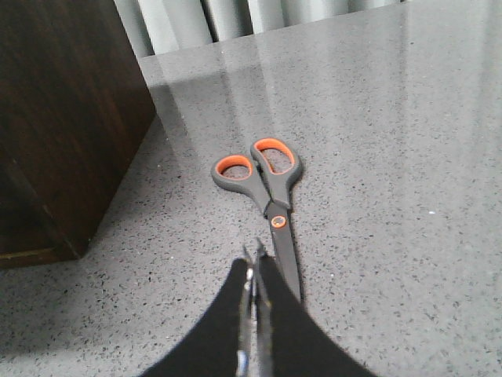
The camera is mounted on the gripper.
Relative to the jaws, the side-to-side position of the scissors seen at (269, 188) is 1.5cm right.
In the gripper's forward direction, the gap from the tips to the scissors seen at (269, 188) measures 19.2cm.
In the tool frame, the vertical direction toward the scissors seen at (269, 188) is down.
